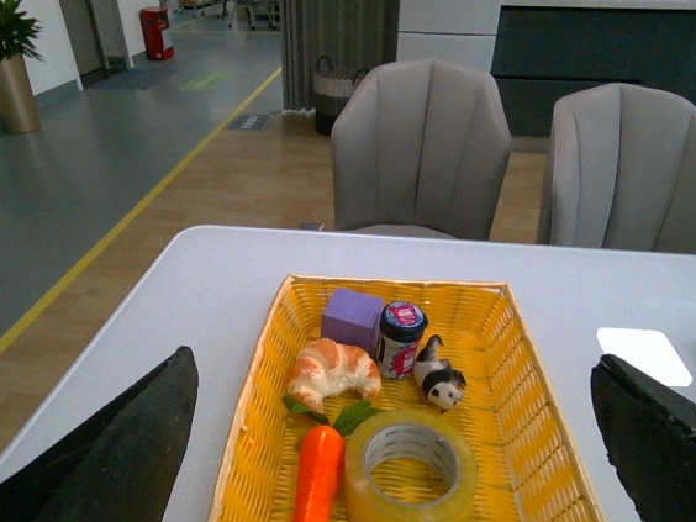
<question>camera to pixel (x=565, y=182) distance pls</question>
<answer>Roughly 102.3cm from the viewpoint.</answer>
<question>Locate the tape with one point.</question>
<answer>(x=410, y=481)</answer>
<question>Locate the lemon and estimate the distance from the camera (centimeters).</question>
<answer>I don't see the lemon anywhere in the frame.</answer>
